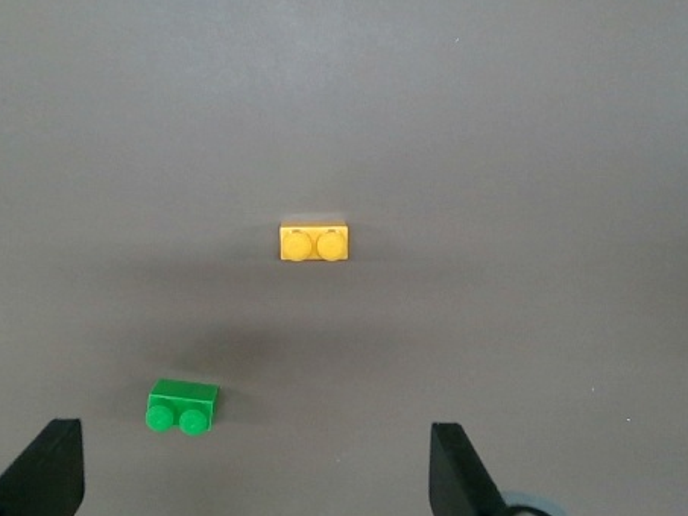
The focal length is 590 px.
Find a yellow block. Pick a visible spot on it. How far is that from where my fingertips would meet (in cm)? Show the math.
Where the fingertips would meet: pixel (259, 435), depth ~ 16.4 cm
Yellow block: pixel (310, 240), depth ~ 53.2 cm
Forward = object depth - fingertip depth = 53.2 - 16.4 = 36.8 cm
Right of the fingertips ~ 2.3 cm
Down from the fingertips ~ -3.7 cm
Straight-line distance = sqrt(forward**2 + right**2 + down**2) = sqrt(36.8**2 + 2.3**2 + (-3.7)**2) = 37.1 cm
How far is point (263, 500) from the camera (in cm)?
61.8
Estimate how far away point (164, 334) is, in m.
0.591
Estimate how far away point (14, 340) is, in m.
0.589
